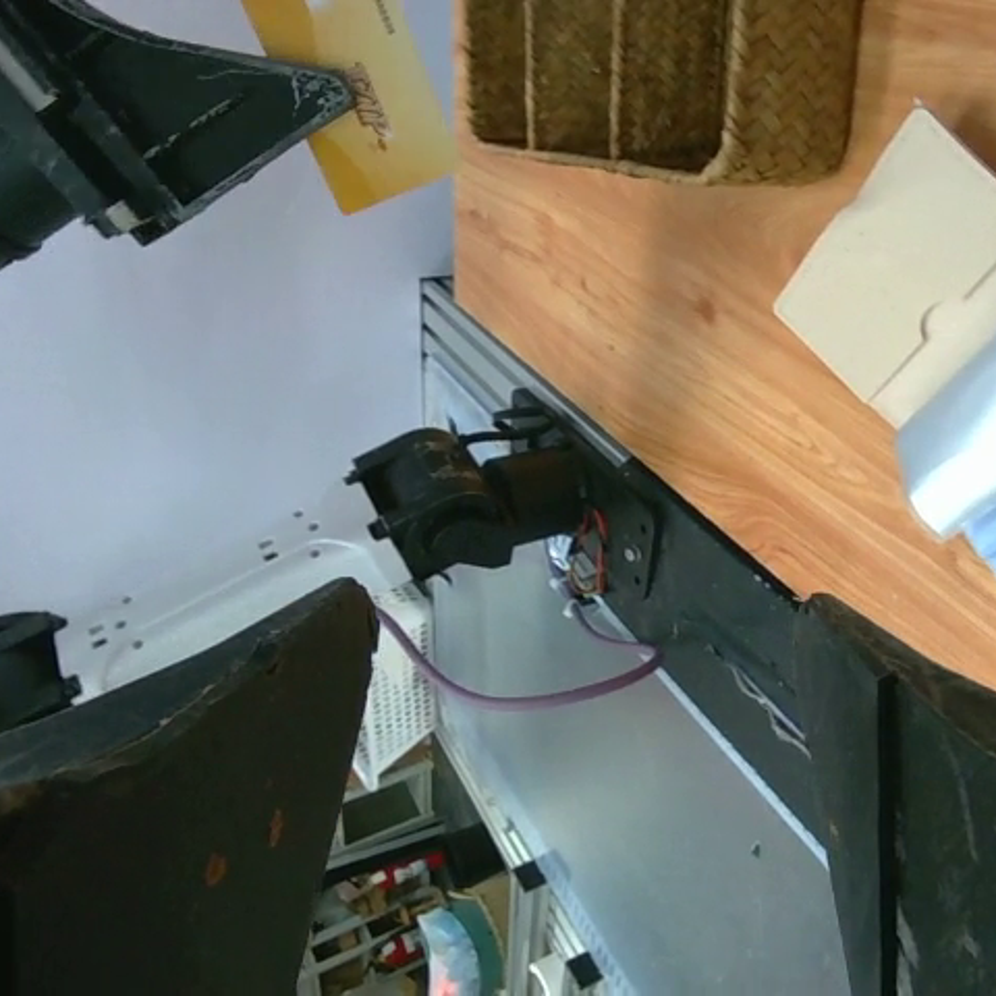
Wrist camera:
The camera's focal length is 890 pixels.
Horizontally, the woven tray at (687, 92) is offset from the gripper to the right.
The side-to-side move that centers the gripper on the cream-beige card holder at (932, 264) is 123 millimetres to the right.
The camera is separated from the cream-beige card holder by 331 millimetres.
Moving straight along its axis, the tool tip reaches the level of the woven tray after 324 millimetres.
